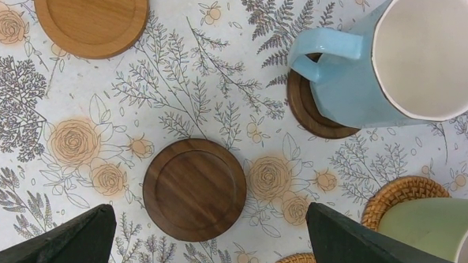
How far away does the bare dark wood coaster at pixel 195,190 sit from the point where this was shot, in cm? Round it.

The camera is 30 centimeters from the bare dark wood coaster at pixel 195,190.

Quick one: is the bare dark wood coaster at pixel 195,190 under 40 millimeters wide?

No.

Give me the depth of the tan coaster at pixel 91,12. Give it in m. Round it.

Roughly 0.28 meters from the viewpoint.

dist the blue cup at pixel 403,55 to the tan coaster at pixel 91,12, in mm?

Looks like 247 millimeters.

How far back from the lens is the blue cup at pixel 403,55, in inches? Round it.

It's 10 inches away.

